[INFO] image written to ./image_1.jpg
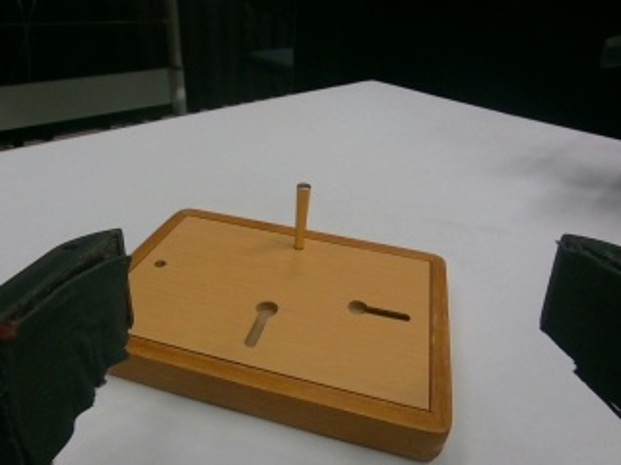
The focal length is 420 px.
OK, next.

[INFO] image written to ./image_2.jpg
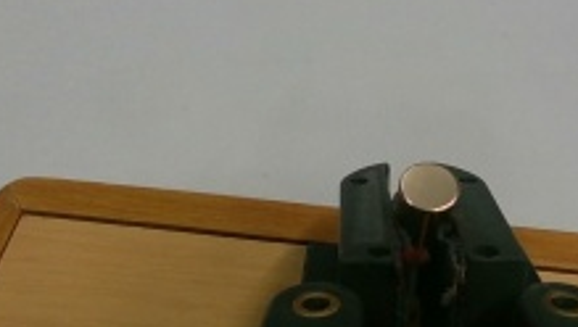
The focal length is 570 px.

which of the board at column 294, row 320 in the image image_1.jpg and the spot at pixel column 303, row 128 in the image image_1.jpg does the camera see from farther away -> the spot at pixel column 303, row 128 in the image image_1.jpg
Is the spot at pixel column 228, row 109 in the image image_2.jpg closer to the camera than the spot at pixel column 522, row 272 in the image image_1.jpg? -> yes
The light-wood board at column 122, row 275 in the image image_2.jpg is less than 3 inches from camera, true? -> no
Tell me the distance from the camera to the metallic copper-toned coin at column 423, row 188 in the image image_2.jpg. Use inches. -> 3.6 inches
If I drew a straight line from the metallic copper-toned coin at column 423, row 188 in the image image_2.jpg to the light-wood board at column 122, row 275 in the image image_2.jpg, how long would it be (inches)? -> 3.0 inches
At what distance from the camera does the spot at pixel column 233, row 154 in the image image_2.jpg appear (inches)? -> 6.6 inches
